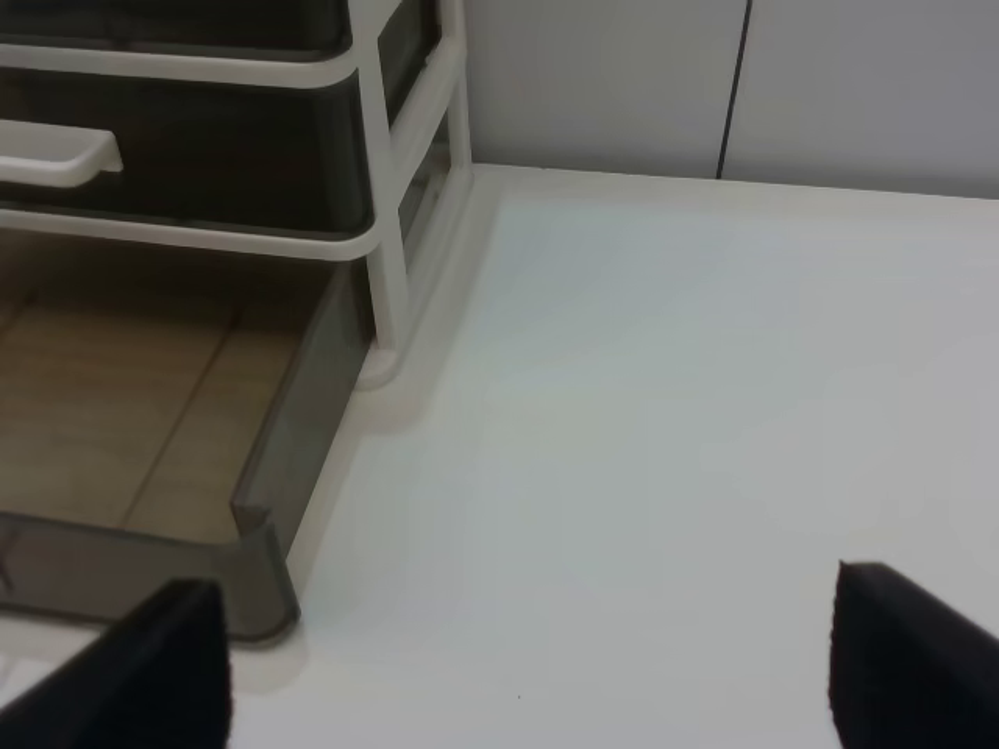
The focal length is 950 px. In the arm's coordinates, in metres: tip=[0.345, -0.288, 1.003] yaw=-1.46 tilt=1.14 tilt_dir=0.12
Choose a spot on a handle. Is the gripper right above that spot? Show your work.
Handle: at (39, 155)
Spot straight below the gripper: below the picture
Error right in the picture ≈ -0.201 m
Error up in the picture ≈ 0.307 m
Picture right, in the arm's axes = (cos(yaw), sin(yaw)) = (cos(-1.46), sin(-1.46)) = (0.111, -0.994)
Picture up, in the arm's axes = (-sin(yaw), cos(yaw)) = (0.994, 0.111)
Move = error right * picture right + error up * picture up = -0.201 * (0.111, -0.994) + 0.307 * (0.994, 0.111) = (0.283, 0.234) m
Target = tip + move = (0.345, -0.288) + (0.283, 0.234) = (0.628, -0.054) m
Distance to move = sqrt(0.283^2 + 0.234^2) = 0.367 m
Lined up (within 0.02 m)? 0.367 >= 0.02, so no
